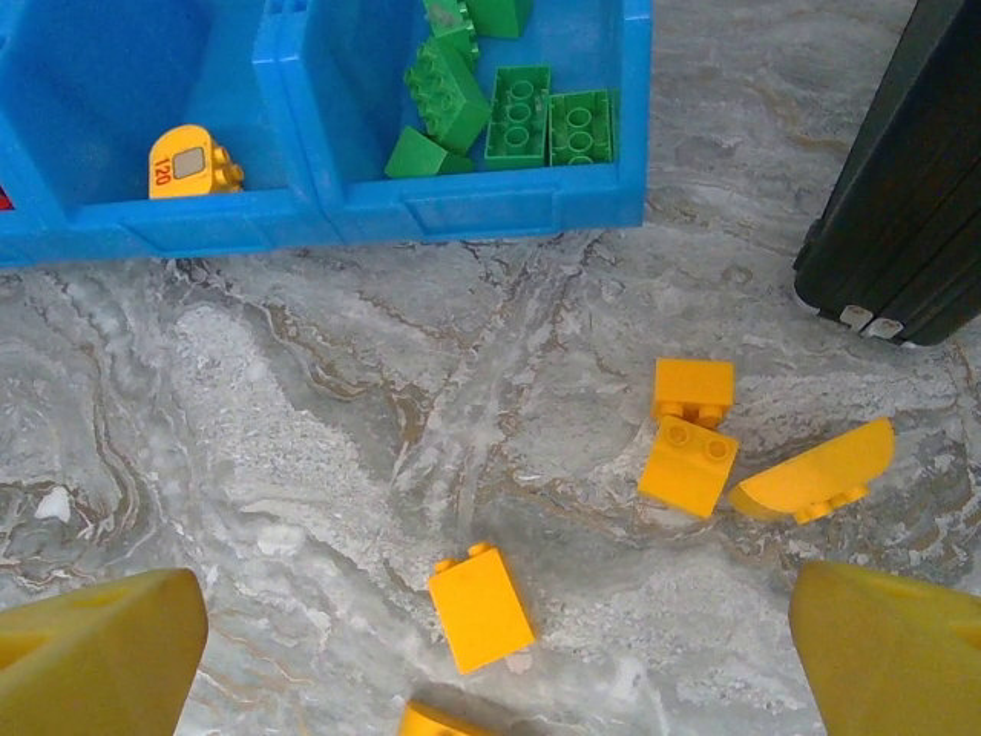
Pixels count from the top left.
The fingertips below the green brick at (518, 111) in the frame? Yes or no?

Yes

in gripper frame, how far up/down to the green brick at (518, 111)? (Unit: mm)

up: 60

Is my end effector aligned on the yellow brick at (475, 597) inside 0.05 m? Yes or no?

No

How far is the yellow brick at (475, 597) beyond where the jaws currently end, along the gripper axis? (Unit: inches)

4.1

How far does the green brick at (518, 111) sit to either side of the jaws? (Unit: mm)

right: 14

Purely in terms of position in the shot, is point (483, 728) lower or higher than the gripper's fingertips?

Lower

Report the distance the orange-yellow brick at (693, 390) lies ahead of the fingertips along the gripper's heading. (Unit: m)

0.153

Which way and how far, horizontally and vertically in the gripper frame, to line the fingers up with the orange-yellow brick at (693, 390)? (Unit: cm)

right: 8.4; down: 4.3

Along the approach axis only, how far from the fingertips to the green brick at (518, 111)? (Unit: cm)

28.7

